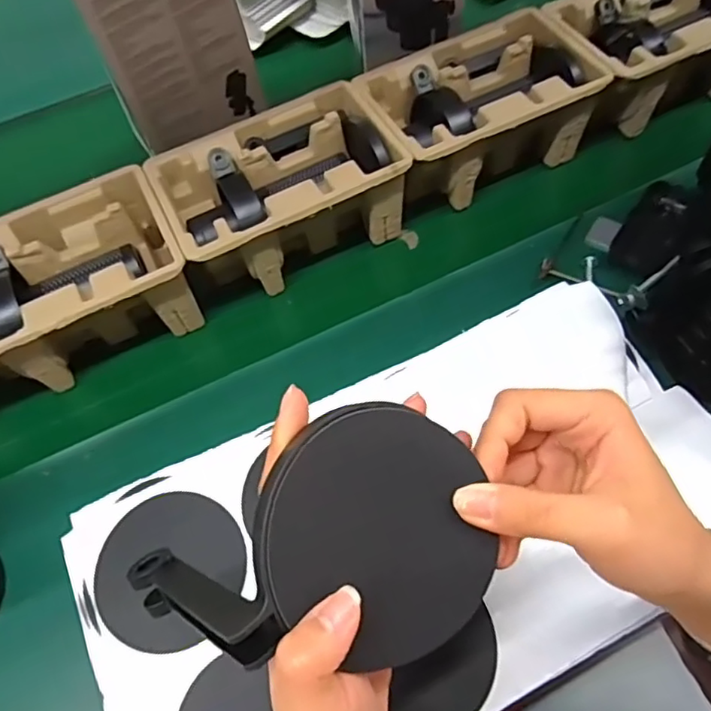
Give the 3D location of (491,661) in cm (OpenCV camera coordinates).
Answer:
(7.9, 17.8, 34.1)

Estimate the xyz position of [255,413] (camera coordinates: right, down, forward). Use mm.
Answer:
(-98, 57, 580)

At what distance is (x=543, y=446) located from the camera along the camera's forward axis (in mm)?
269

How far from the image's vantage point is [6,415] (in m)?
0.581

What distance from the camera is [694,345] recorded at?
1.545 ft

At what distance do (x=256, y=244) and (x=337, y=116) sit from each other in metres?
0.156

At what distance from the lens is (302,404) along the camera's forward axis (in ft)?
0.746

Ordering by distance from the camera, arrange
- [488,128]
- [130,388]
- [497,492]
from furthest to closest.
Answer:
[130,388]
[488,128]
[497,492]

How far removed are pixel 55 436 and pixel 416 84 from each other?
51.7 cm

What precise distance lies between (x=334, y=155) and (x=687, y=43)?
1.208 feet

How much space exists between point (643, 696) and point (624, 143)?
584 millimetres

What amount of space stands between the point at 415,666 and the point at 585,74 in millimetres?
566

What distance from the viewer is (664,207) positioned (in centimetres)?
60.4

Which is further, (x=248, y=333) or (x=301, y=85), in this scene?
(x=301, y=85)

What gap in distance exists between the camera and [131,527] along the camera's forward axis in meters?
0.388

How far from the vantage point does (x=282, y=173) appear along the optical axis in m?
0.591

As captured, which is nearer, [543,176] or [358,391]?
[358,391]

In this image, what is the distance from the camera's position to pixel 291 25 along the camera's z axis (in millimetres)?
816

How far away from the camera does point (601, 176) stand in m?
0.709

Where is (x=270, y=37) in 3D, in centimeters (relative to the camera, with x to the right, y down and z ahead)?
(-11.5, -43.0, 79.8)

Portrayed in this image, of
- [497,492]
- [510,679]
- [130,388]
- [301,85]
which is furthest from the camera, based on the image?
[301,85]

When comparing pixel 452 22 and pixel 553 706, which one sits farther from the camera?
pixel 452 22

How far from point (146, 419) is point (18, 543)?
0.473 feet
